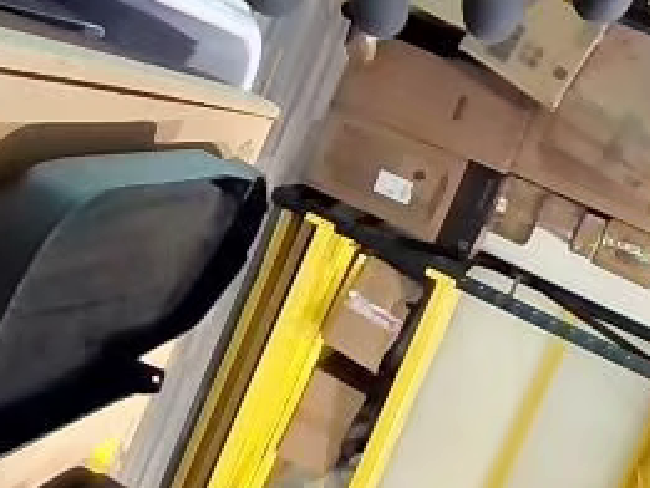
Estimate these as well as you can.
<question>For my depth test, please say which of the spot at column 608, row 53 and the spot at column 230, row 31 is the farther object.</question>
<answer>The spot at column 608, row 53</answer>
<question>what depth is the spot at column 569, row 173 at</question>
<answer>199 cm</answer>
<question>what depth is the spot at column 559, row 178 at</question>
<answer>199 cm</answer>
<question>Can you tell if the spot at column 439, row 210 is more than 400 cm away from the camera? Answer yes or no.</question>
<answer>No</answer>
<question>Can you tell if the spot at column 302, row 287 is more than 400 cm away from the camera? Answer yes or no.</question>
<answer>No</answer>
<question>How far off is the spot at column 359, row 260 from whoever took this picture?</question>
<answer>209 cm</answer>
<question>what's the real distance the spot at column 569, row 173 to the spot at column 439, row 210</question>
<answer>36 cm</answer>
